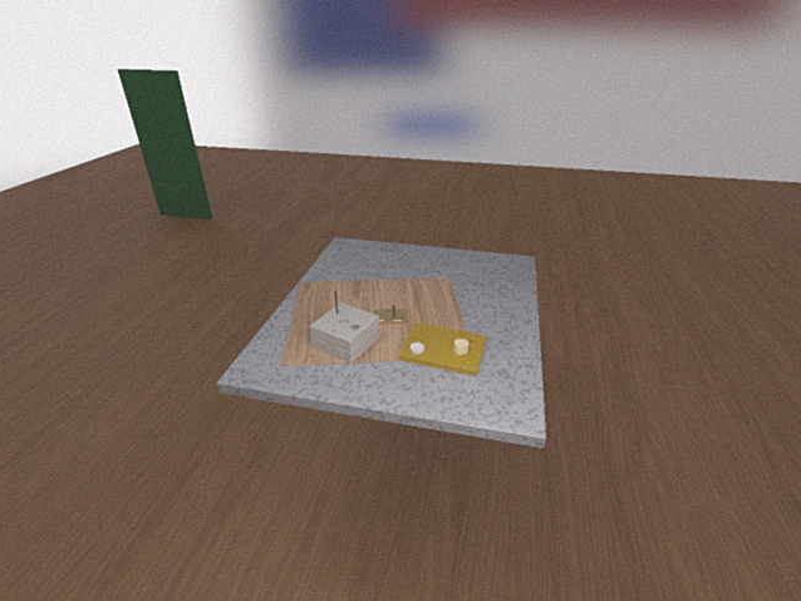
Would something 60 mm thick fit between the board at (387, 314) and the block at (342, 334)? no
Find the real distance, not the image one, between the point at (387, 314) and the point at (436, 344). 164 mm
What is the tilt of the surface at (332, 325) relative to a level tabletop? 0°
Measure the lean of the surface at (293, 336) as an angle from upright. 88°
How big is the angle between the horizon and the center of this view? 33°
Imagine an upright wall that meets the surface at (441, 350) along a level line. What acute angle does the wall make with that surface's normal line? 0°
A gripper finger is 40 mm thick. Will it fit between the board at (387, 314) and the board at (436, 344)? no
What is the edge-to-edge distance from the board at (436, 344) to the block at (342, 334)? 66 mm
